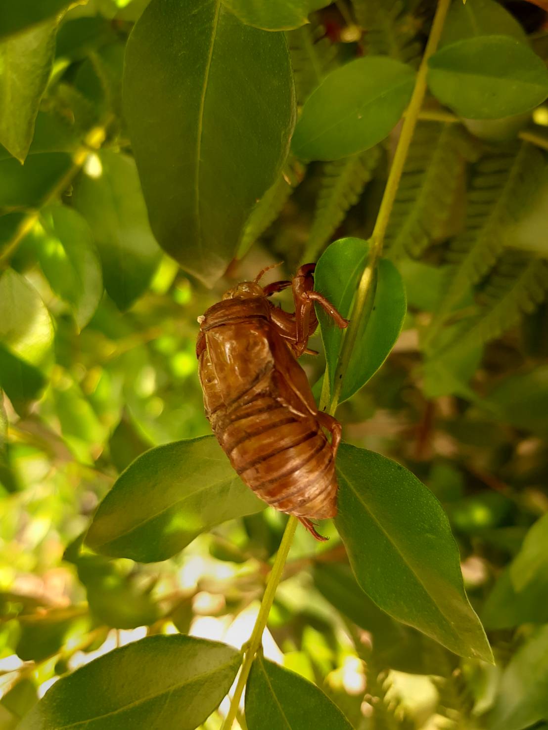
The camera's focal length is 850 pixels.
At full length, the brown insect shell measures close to 3.1 cm.
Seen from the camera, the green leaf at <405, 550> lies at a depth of 9.5 cm.
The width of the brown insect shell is 1.3 cm.
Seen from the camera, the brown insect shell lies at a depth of 11.3 cm.
